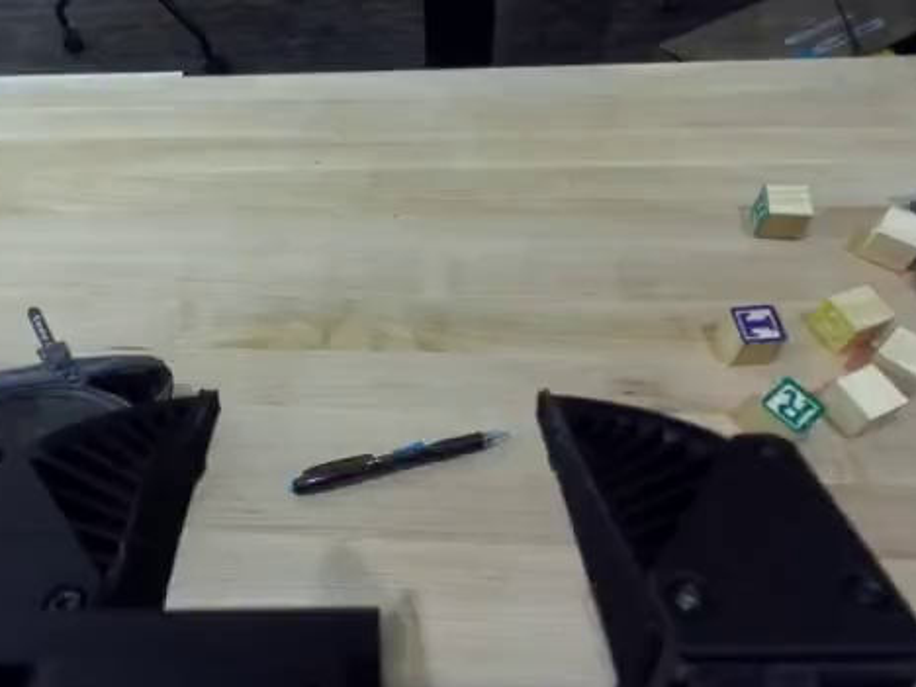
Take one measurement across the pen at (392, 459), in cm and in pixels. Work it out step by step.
True size ~ 14.1 cm
Edge pixels: (293, 485), (501, 431)
Apparent size = sqrt((501 - 293)**2 + (485 - 431)**2) = 215 px
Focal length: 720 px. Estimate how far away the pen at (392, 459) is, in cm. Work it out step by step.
Depth = focal length * true size / apparent size = 720 * 14.1 / 215 = 47.2 cm
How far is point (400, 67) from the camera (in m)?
2.05
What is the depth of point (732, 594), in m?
0.11
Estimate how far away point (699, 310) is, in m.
0.52
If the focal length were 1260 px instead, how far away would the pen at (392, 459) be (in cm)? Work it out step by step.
Depth = focal length * true size / apparent size = 1260 * 14.1 / 215 = 82.6 cm
